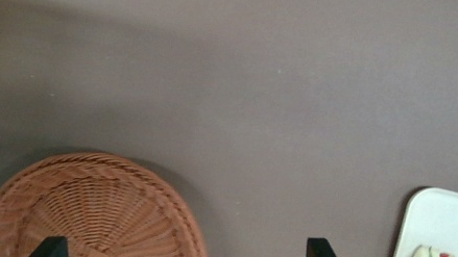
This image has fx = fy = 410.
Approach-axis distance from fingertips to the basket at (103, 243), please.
About 0.336 m.
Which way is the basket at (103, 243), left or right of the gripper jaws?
Left.
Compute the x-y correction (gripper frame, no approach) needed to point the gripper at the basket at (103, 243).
Left by 0.138 m / down by 0.176 m.
